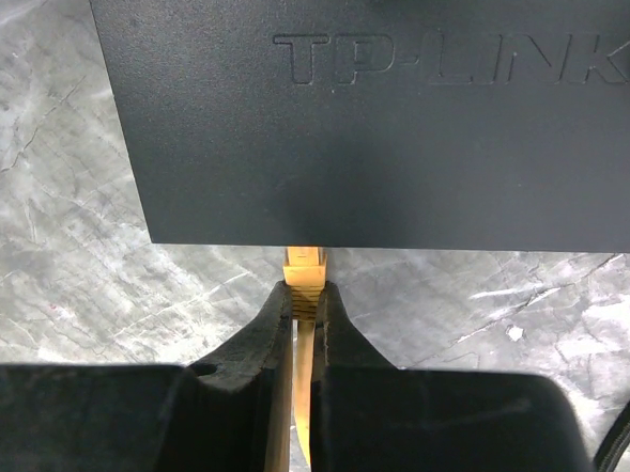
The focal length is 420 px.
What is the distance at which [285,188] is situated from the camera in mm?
112

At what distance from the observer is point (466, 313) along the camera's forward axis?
0.150m

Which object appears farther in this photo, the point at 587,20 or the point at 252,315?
the point at 252,315

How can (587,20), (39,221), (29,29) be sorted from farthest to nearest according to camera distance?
1. (39,221)
2. (29,29)
3. (587,20)

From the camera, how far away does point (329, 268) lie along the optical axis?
14.8 centimetres

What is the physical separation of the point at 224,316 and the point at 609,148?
5.20 inches

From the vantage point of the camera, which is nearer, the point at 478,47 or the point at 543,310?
the point at 478,47

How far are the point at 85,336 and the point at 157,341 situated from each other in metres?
0.031

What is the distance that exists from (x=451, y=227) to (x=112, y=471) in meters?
0.101

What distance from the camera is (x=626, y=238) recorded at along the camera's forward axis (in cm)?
11.2

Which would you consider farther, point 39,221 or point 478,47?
point 39,221

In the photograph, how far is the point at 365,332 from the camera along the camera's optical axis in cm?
15.6

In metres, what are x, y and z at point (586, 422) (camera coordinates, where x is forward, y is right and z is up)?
(0.161, 0.107, -0.073)

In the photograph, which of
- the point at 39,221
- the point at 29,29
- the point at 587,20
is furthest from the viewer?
the point at 39,221

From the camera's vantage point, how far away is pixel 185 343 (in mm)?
166

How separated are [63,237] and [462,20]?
0.147m

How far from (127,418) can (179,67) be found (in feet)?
0.289

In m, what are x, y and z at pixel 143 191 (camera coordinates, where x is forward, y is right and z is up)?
(0.116, -0.047, 0.012)

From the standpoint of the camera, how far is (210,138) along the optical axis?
10.7 centimetres

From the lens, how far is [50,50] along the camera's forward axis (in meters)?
0.132

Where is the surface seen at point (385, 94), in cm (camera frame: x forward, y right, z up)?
(9.9, 1.7, 3.3)

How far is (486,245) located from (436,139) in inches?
1.36

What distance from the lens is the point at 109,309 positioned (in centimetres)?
16.3
